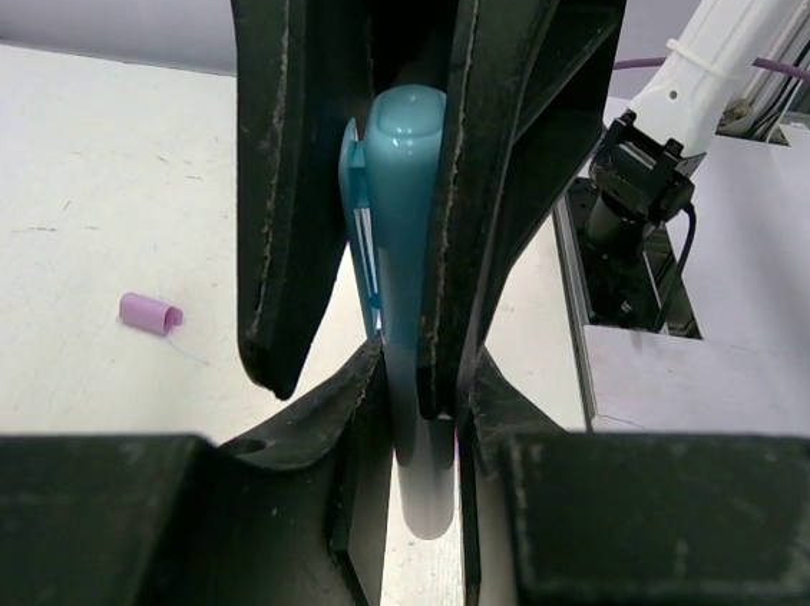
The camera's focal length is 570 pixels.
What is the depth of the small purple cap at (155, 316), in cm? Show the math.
True size ≈ 4.6 cm
Edge pixels: (119, 304), (178, 324)
Size in the image = sqrt((178 - 119)^2 + (324 - 304)^2) = 62 px
Distance = focal length * true size / size in the image = 570 * 4.6 / 62 = 42.3 cm
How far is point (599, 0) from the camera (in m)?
0.100
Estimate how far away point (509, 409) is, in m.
0.093
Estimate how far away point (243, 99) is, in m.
0.070
